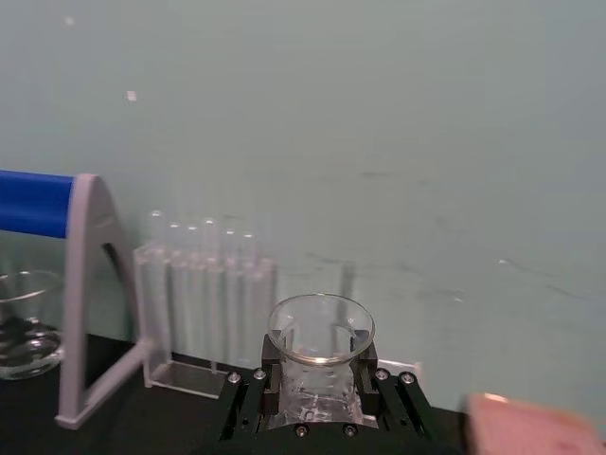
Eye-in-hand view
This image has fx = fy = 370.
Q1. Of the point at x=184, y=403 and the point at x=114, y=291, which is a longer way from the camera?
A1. It's the point at x=114, y=291.

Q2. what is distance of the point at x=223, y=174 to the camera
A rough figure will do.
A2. Roughly 0.45 m.

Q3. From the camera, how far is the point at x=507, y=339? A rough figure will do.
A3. It's roughly 0.42 m from the lens.

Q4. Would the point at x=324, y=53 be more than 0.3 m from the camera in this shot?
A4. Yep.

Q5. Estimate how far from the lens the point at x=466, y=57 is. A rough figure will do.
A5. The point at x=466, y=57 sits about 0.35 m away.

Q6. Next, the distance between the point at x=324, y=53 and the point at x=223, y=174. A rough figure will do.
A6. Estimated: 0.18 m.

